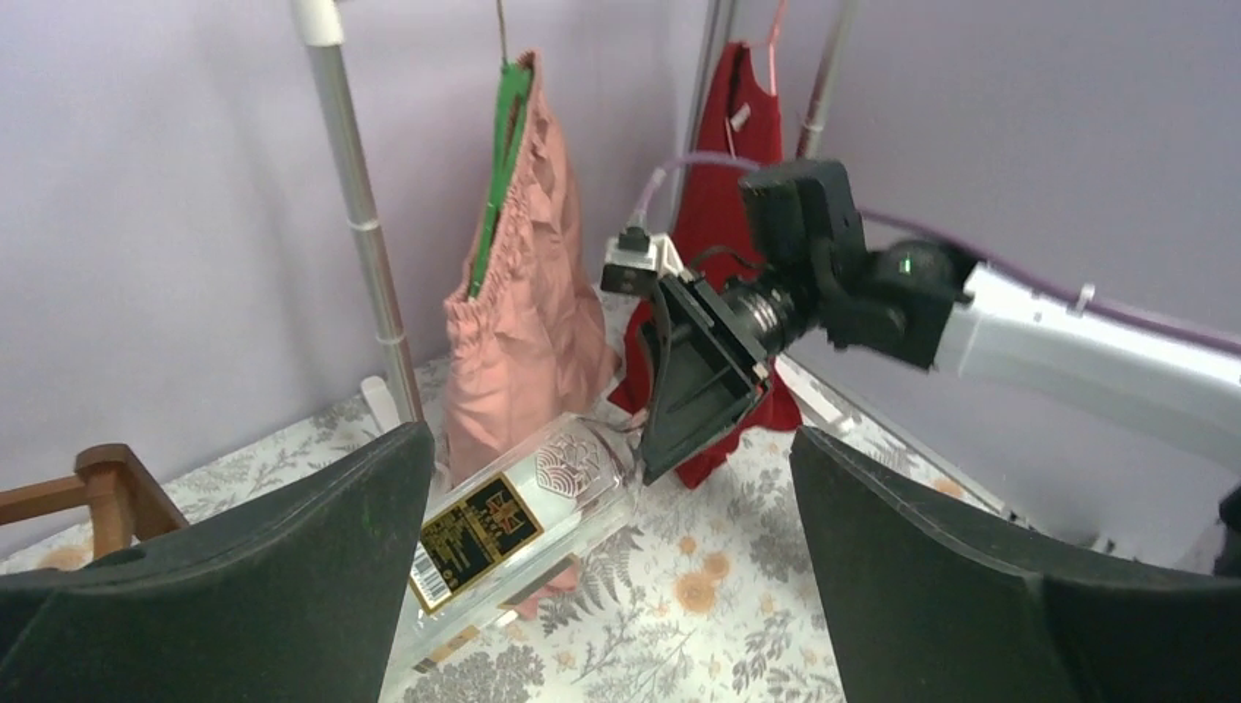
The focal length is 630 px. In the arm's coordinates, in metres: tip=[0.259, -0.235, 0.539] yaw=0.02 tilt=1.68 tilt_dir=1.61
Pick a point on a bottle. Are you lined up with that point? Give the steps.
Bottle: at (514, 526)
Where the gripper would land if lowered straight down: below the picture
Offset right in the picture ≈ -0.038 m
Offset up in the picture ≈ 0.093 m
Picture right, in the arm's axes = (cos(yaw), sin(yaw)) = (cos(0.02), sin(0.02)) = (1.000, 0.020)
Picture up, in the arm's axes = (-sin(yaw), cos(yaw)) = (-0.020, 1.000)
Move = offset right * picture right + offset up * picture up = -0.038 * (1.000, 0.020) + 0.093 * (-0.020, 1.000) = (-0.040, 0.092) m
Target = tip + move = (0.259, -0.235) + (-0.040, 0.092) = (0.219, -0.143) m
Distance to move = sqrt((-0.040)^2 + 0.092^2) = 0.100 m
Lined up (within 0.02 m)? 0.100 >= 0.02, so no
